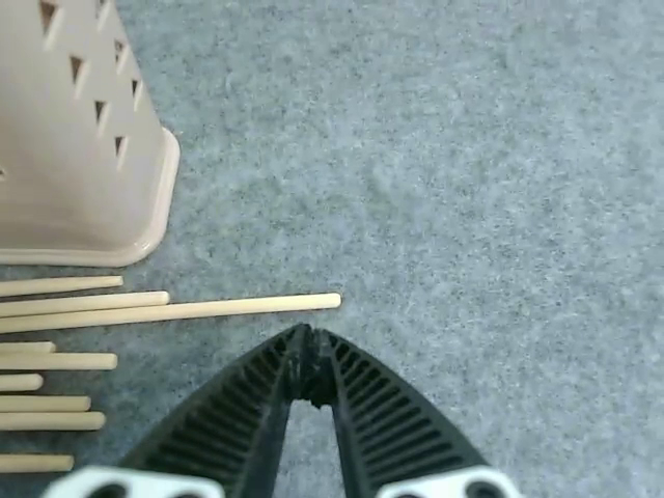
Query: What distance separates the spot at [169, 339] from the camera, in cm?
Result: about 17cm
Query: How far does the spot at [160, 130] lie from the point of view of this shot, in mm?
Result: about 197mm
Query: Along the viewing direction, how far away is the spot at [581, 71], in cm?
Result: about 26cm
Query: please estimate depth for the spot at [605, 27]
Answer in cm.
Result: about 28cm
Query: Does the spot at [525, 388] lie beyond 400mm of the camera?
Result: no
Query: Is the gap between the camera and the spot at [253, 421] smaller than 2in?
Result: no
